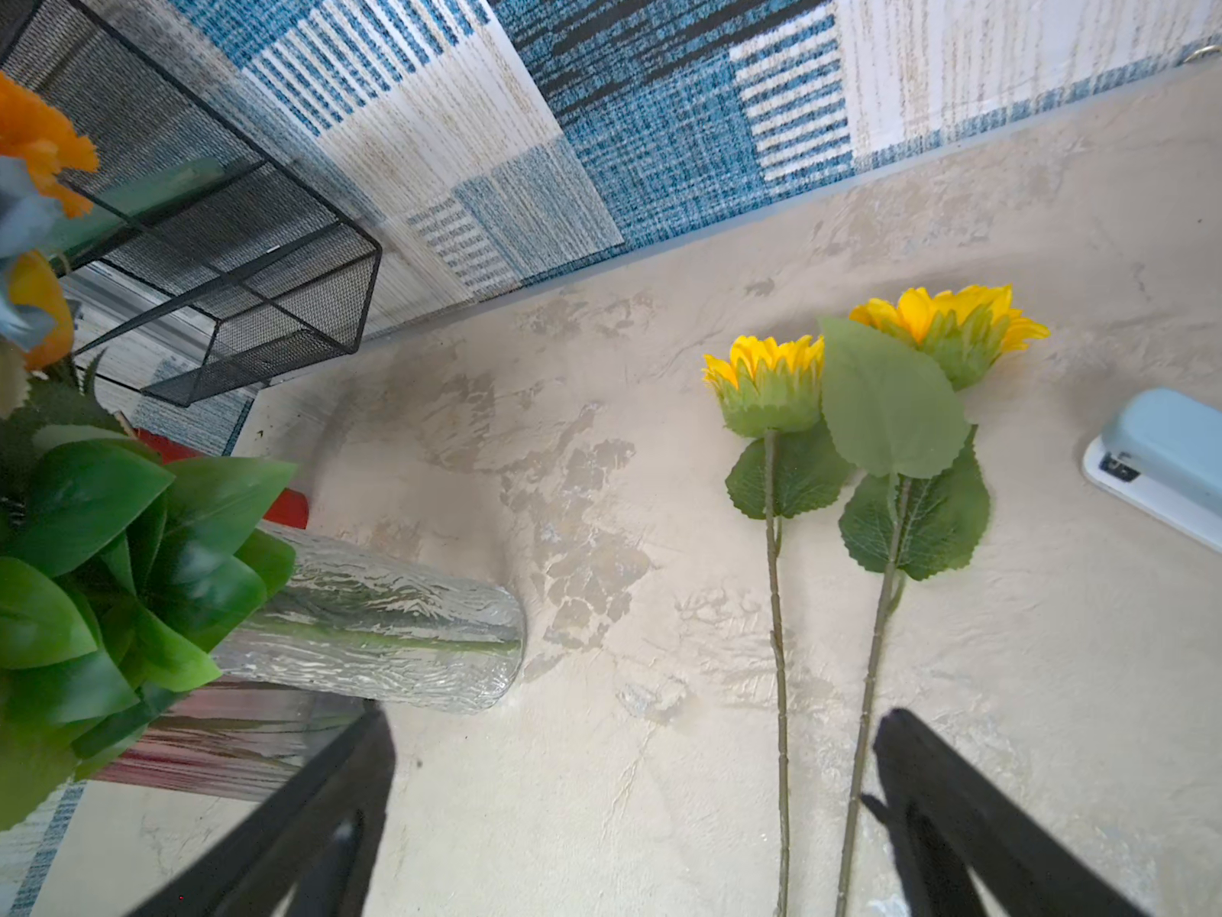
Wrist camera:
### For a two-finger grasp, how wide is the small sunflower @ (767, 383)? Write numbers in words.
Six centimetres.

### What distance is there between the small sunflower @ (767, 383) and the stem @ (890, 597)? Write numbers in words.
Twelve centimetres.

